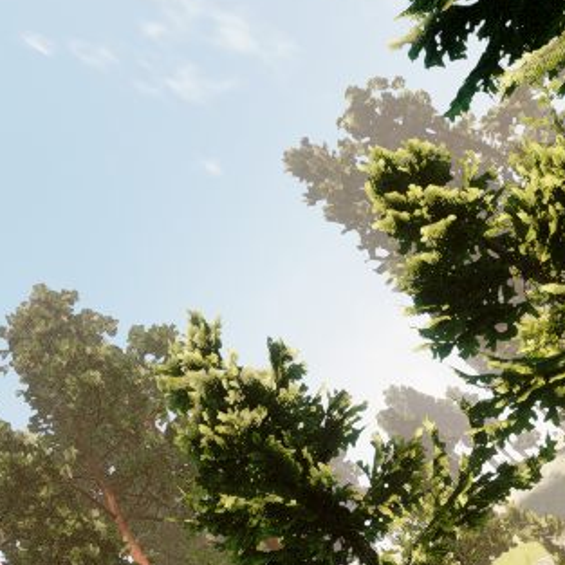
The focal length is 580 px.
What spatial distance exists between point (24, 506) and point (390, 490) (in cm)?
2694

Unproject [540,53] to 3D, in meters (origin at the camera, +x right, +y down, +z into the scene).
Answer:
(0.87, -0.78, 2.25)

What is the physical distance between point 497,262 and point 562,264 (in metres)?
1.72

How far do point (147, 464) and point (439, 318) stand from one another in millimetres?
32635

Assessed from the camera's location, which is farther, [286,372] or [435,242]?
[286,372]

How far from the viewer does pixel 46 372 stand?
1699 inches

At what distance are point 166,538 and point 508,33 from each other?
5324cm

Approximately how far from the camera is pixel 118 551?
97.5ft

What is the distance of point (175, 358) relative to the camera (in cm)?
1384

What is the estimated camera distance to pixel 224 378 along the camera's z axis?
40.0ft

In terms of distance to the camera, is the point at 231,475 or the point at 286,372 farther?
the point at 286,372

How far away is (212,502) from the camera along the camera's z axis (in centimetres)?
1139

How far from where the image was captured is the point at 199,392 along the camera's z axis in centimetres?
1194

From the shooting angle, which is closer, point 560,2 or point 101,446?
point 560,2

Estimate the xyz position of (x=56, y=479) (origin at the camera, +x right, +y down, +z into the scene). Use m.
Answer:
(-13.83, 12.10, 32.82)

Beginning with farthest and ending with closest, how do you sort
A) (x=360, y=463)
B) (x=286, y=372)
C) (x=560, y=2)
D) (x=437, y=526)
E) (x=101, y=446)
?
(x=101, y=446) > (x=360, y=463) > (x=286, y=372) > (x=437, y=526) > (x=560, y=2)

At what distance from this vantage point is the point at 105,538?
2755 cm

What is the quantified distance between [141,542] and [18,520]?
21682 millimetres

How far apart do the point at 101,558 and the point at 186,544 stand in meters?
22.7

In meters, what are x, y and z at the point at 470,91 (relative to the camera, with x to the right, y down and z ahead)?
(0.96, -1.00, 3.36)

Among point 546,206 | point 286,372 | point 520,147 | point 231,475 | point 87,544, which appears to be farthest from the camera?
point 520,147

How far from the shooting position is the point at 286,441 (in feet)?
35.7

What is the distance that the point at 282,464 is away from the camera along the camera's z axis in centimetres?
1045
